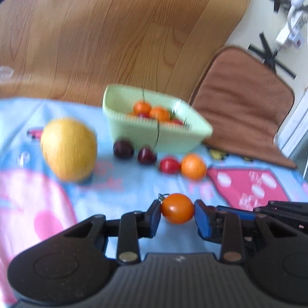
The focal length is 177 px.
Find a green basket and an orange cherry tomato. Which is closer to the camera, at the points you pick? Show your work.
Green basket: pixel (154, 134), depth ≈ 23.0 cm
Orange cherry tomato: pixel (177, 208), depth ≈ 14.8 cm
Compare the depths: 14.8 < 23.0
Answer: orange cherry tomato
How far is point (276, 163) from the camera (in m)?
0.415
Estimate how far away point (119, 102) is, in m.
0.327
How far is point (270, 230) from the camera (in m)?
0.085
